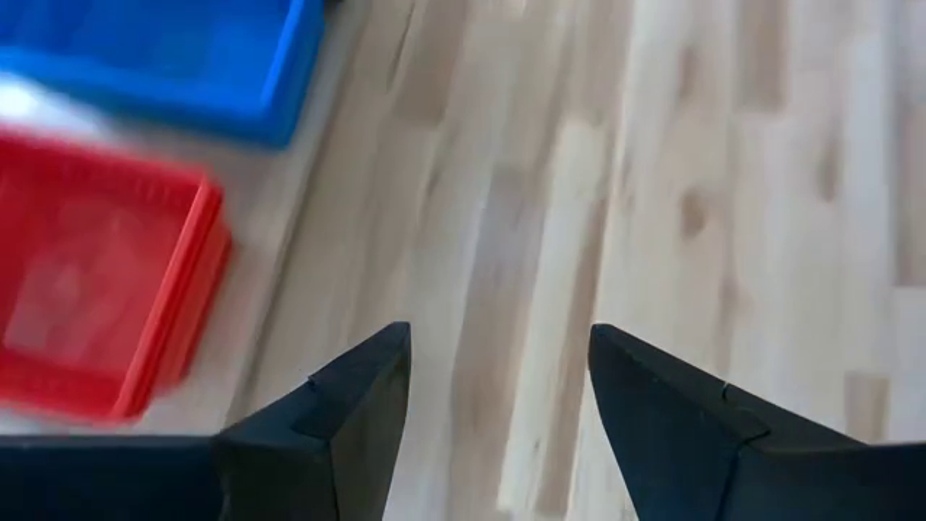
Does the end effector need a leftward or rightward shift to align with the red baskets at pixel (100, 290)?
left
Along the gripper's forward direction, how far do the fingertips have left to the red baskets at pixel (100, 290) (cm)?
Estimated 14.6 cm.
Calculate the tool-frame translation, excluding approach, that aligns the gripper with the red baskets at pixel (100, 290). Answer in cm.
Move 21.9 cm to the left and 4.8 cm down.
